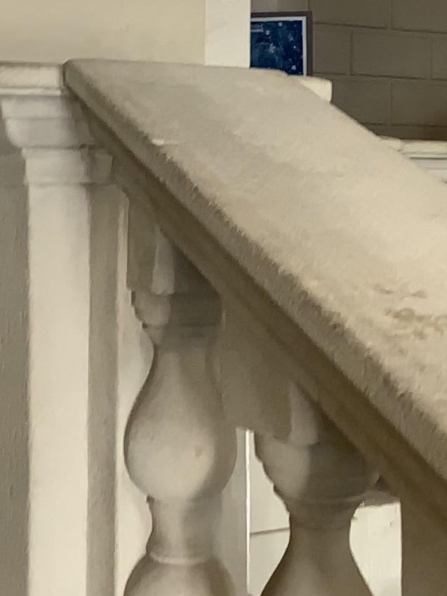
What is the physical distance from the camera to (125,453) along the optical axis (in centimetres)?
129

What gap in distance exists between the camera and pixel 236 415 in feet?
3.55

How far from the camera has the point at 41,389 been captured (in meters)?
1.39

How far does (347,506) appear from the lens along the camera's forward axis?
3.36 ft

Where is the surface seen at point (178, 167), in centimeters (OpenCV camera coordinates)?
(-4, -12, 100)

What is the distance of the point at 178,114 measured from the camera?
1.11 m

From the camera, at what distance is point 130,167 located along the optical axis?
1.09 metres

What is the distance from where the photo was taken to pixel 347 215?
0.96 meters

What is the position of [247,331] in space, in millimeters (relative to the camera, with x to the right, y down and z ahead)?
(21, 30, 1039)

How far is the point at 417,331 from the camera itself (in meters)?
0.80

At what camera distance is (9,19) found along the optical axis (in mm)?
1675
